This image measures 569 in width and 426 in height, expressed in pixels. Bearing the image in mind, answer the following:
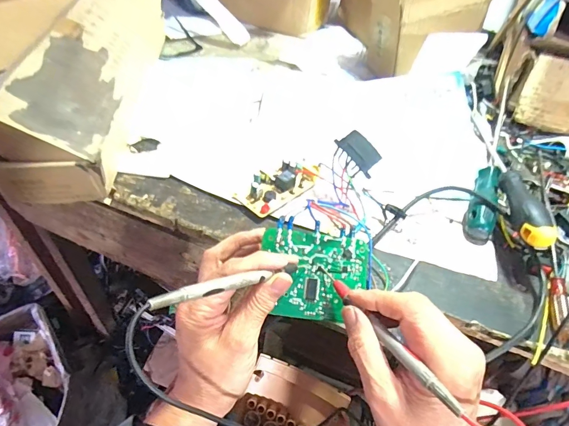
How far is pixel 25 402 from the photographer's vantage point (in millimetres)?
855

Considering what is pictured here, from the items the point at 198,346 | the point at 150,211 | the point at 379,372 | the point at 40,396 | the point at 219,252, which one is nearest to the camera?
the point at 379,372

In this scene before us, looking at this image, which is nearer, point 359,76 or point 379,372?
point 379,372

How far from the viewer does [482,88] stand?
56.9 centimetres

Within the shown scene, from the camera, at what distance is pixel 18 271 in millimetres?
1051

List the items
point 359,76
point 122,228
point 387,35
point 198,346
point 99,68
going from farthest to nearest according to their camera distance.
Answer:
point 359,76 > point 387,35 > point 122,228 > point 99,68 > point 198,346

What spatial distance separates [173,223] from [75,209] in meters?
0.219

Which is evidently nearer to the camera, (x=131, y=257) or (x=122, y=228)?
(x=122, y=228)

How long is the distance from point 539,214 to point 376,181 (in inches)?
6.46

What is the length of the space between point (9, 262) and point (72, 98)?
2.950 ft

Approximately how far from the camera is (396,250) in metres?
0.367

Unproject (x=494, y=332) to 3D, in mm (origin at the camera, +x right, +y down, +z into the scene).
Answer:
(182, 104, 317)

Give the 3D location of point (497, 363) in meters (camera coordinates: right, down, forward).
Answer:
(0.252, 0.179, 0.433)

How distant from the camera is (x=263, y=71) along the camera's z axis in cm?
61.4

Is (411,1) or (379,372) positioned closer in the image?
(379,372)

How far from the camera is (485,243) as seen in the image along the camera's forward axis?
38.4 centimetres

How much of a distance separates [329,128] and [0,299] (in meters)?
1.118

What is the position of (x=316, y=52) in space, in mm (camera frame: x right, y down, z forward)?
(58, -289, 658)

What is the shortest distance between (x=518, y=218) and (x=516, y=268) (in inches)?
2.16

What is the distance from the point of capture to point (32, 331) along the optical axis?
3.102 ft

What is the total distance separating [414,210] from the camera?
0.413 m

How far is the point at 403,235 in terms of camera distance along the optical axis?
1.252 ft

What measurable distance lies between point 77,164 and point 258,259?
20.2 centimetres
